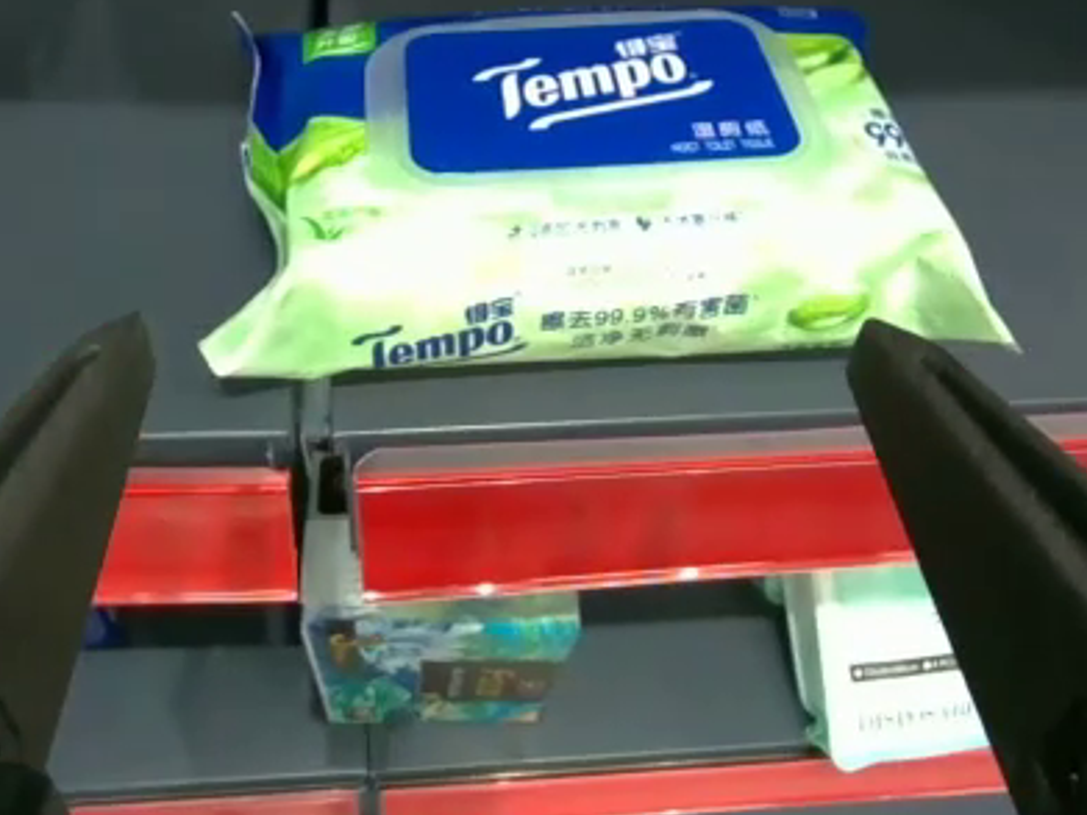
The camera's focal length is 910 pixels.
Compute the real length of the wipes pack at column 557, row 184. No need to be exact.
Answer: 166 mm.
What depth would a depth sensor at the camera report for the wipes pack at column 557, row 184? No need to be exact.
Answer: 219 mm.
200 mm of clearance, enough for the wipes pack at column 557, row 184? Return a boolean.
Answer: True
